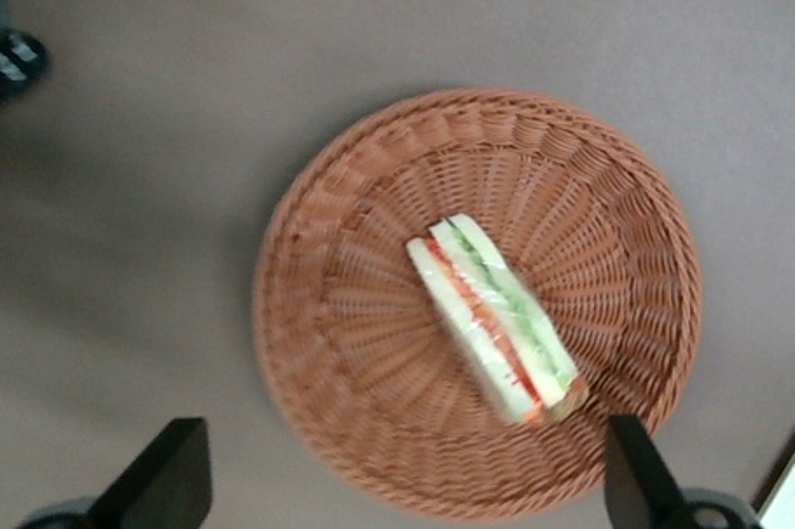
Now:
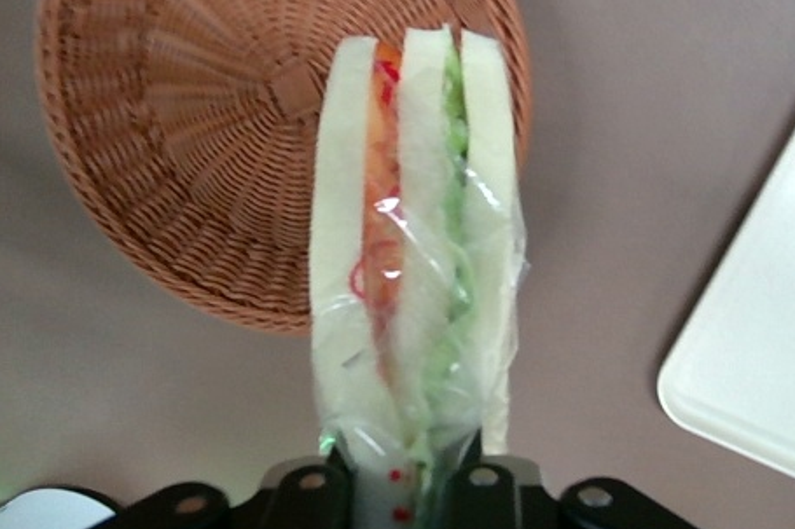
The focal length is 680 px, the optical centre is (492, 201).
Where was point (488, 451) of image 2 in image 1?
on the gripper
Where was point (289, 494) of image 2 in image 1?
on the gripper
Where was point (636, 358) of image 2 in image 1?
hidden
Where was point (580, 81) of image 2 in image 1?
[709, 296]
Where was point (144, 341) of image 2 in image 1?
[275, 522]
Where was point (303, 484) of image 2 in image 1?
on the gripper
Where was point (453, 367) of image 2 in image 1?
out of view
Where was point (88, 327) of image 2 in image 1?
[215, 510]
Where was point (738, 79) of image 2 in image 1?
out of view
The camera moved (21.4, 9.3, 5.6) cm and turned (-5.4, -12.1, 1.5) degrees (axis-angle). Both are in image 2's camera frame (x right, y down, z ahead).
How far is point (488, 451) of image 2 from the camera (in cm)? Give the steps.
Match in image 1: it moves with the camera, so can't triangulate
Depth by eye ≈ 12.6 cm
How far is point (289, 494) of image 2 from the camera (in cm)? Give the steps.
Match in image 1: it moves with the camera, so can't triangulate
Depth by eye ≈ 11.1 cm
